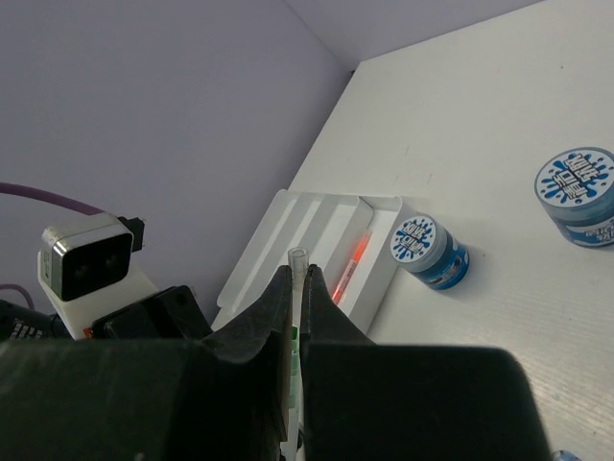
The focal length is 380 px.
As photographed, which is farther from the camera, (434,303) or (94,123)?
(94,123)

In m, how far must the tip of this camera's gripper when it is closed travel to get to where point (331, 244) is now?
0.468

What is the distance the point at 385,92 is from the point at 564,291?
522 millimetres

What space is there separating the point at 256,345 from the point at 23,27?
0.762 meters

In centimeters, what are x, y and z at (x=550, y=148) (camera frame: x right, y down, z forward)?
(26.8, -9.0, 42.5)

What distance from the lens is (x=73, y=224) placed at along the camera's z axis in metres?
0.210

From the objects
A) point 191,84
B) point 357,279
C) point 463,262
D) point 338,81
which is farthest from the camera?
point 338,81

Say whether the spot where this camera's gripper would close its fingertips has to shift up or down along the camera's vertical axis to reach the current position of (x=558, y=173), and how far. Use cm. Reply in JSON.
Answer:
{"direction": "up", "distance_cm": 6.7}

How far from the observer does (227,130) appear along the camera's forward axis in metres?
0.791

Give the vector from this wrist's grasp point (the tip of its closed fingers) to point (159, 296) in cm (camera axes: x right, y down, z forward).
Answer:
(-9.1, 2.3, 8.3)

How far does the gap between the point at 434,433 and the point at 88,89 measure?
30.64 inches

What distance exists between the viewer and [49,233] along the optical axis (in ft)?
0.657

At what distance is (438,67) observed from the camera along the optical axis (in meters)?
0.654

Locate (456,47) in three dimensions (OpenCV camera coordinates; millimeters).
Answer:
(244, -312, 647)

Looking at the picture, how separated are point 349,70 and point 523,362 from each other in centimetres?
79.5

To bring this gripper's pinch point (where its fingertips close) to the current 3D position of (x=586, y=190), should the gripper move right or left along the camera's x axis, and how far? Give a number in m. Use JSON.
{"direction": "right", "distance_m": 0.226}

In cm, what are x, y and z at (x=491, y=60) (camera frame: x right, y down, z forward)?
(26.8, -25.3, 56.6)

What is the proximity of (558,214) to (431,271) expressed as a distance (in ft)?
0.432

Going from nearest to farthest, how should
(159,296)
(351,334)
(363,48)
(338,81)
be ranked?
(351,334)
(159,296)
(363,48)
(338,81)

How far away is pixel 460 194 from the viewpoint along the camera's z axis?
0.485m

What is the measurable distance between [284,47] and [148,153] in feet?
1.257

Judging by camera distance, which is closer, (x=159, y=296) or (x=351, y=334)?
(x=351, y=334)

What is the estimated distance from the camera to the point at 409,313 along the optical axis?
1.472 feet

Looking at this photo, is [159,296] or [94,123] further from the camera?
[94,123]

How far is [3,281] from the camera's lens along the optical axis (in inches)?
23.81

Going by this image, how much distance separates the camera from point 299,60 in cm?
86.5

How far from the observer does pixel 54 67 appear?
0.614 meters
